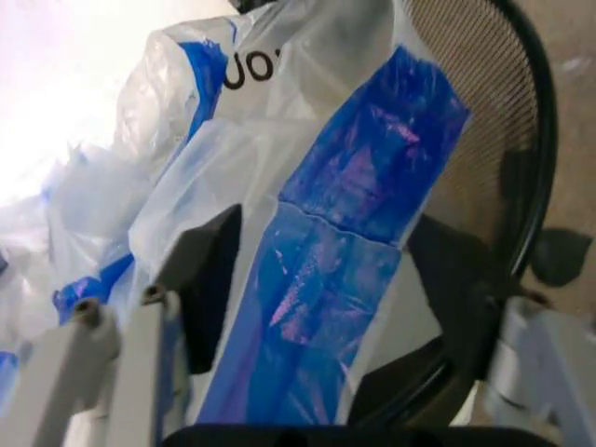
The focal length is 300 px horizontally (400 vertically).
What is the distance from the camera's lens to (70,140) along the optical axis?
1.152 feet

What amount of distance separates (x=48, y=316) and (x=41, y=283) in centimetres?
2.6

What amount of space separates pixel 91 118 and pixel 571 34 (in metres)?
0.71

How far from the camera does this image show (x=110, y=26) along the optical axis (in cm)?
43.5

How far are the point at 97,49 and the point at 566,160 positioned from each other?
677 mm

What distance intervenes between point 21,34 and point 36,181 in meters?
0.14

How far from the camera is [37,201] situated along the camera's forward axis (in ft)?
1.07

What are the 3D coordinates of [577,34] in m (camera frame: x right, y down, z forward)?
(0.430, -0.220, 0.463)

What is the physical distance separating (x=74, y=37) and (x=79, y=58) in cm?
2.2

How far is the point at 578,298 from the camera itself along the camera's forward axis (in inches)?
15.34

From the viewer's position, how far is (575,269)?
40.0 centimetres

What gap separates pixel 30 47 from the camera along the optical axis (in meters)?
0.36

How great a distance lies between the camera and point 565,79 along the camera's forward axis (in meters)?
0.46

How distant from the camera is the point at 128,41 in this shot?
44.9cm

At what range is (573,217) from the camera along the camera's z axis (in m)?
0.41

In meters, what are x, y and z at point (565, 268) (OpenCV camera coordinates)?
(0.362, 0.043, 0.406)

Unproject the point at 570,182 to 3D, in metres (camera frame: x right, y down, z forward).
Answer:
(0.387, -0.046, 0.426)

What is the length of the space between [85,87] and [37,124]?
69mm
